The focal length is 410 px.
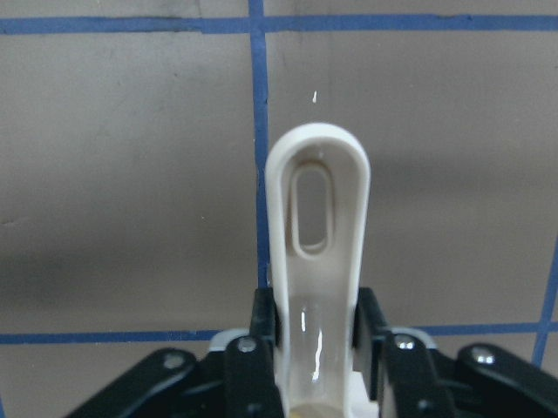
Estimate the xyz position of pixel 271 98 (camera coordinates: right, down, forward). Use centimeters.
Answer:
(-1.0, -7.8, 29.0)

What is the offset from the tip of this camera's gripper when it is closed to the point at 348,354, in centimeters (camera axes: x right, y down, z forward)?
(1.2, 1.7, -0.5)

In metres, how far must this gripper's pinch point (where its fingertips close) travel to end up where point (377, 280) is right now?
0.183

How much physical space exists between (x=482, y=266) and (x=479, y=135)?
0.347 ft

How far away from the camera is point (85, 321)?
33.7 cm

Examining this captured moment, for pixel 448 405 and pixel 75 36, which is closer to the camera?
pixel 448 405

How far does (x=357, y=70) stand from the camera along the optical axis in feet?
0.937

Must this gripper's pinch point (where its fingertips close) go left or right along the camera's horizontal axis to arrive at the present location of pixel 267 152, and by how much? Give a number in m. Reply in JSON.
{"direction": "left", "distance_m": 0.025}

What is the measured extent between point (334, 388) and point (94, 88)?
25.1cm

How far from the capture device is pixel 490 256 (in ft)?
1.070

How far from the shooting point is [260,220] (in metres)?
0.315

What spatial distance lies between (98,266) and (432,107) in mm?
283

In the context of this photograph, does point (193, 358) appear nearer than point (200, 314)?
Yes

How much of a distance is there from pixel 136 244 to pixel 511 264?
30.0 cm

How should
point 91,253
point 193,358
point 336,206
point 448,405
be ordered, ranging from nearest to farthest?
1. point 448,405
2. point 193,358
3. point 336,206
4. point 91,253

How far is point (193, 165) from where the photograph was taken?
30.2cm

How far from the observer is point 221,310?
13.24 inches

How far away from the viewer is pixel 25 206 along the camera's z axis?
0.308 meters

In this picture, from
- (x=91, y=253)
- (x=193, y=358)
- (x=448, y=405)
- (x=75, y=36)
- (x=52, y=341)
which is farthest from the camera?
(x=52, y=341)

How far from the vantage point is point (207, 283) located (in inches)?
12.96

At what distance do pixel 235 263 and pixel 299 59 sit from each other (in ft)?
0.528

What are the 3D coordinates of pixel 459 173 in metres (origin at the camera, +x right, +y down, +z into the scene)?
(0.130, -0.026, 0.307)

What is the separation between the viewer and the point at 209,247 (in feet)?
1.052

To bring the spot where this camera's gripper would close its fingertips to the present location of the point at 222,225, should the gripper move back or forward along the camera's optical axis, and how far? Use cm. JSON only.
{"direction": "forward", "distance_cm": 15.6}

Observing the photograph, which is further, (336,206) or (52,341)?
(52,341)

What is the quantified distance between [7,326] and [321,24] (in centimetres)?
34.5

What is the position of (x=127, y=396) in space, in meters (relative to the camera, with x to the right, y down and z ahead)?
(-0.035, 0.041, 0.089)
